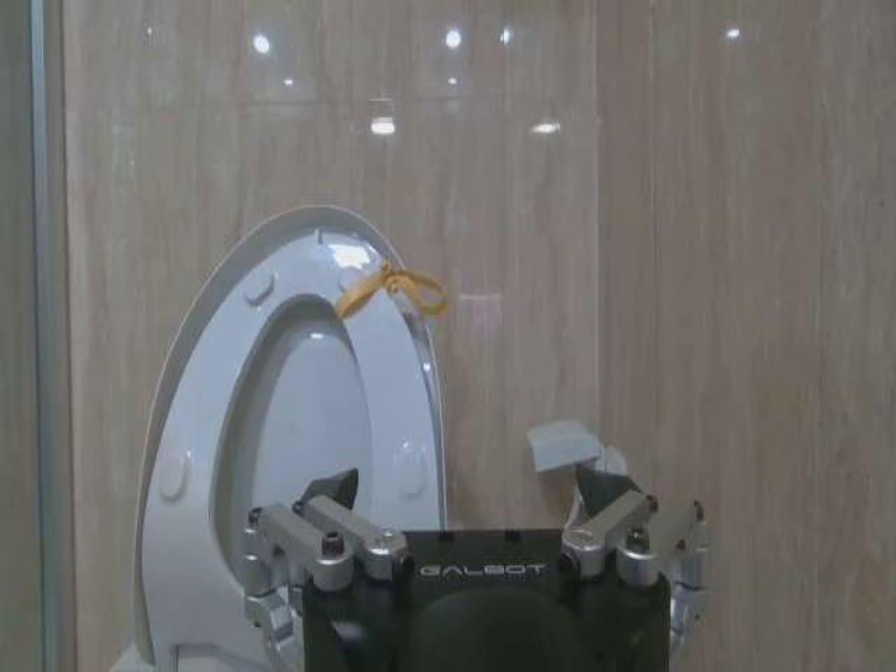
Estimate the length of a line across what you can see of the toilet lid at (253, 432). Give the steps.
Real size ~ 39.1 cm
Edges: (148, 434), (442, 430)
Size in pixels = sqrt((442 - 148)**2 + (434 - 430)**2) = 294 px
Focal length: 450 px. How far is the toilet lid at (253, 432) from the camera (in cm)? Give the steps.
Depth = focal length * real size / size in pixels = 450 * 39.1 / 294 = 59.8 cm
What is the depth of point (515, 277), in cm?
91.0
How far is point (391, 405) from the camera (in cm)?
57.7
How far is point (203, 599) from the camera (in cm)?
54.7
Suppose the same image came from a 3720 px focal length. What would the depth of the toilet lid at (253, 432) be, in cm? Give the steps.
Depth = focal length * real size / size in pixels = 3720 * 39.1 / 294 = 494.7 cm
